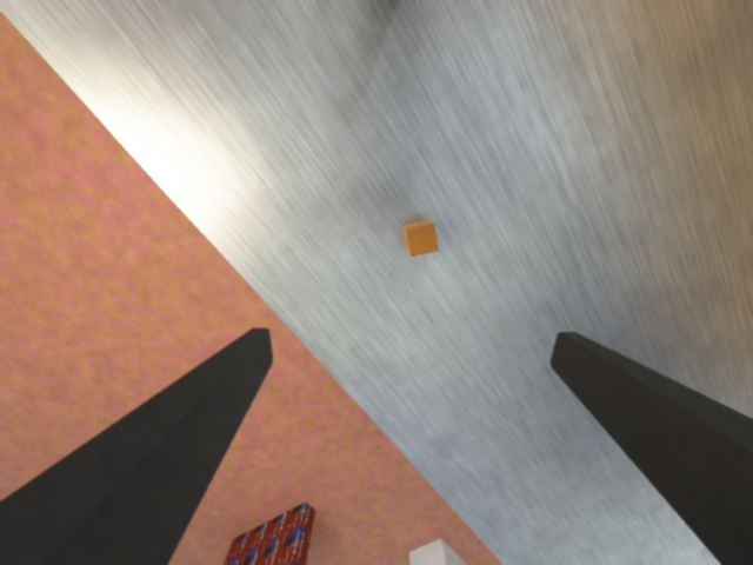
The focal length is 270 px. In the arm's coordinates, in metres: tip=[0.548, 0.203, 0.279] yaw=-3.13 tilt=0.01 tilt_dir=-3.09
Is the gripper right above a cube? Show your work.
Cube: pixel (420, 238)
Going straight down, the gripper lands at: (387, 243)
Offset right in the picture ~ 0.032 m
Offset up in the picture ~ 0.012 m
Picture right, in the arm's axes = (cos(yaw), sin(yaw)) = (cos(-3.13), sin(-3.13)) = (-1.000, -0.012)
Picture up, in the arm's axes = (-sin(yaw), cos(yaw)) = (0.012, -1.000)
Move = offset right * picture right + offset up * picture up = 0.032 * (-1.000, -0.012) + 0.012 * (0.012, -1.000) = (-0.032, -0.012) m
Target = tip + move = (0.548, 0.203) + (-0.032, -0.012) = (0.516, 0.191) m
Distance to move = sqrt((-0.032)**2 + (-0.012)**2) = 0.034 m
Lined up (within 0.02 m)? 0.034 >= 0.02, so no
